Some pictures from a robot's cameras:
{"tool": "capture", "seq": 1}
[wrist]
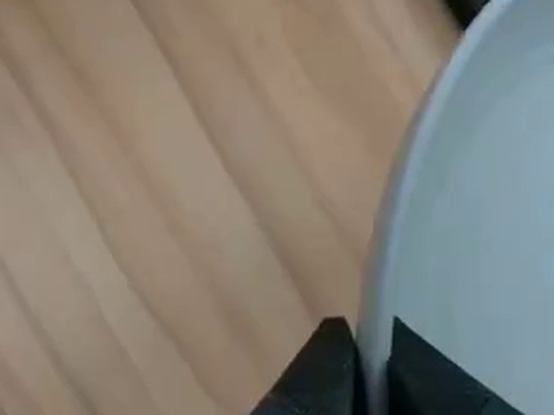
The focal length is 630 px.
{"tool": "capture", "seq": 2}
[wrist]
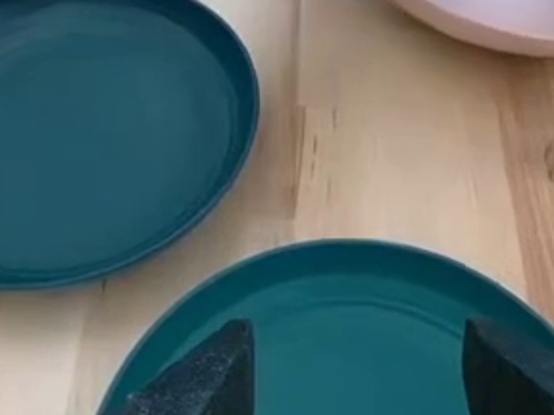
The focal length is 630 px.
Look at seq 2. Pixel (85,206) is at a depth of 302 mm.
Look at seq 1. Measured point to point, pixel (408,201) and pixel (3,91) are 208 mm apart.
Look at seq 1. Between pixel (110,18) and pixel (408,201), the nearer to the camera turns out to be pixel (408,201).
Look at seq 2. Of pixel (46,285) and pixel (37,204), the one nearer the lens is pixel (46,285).
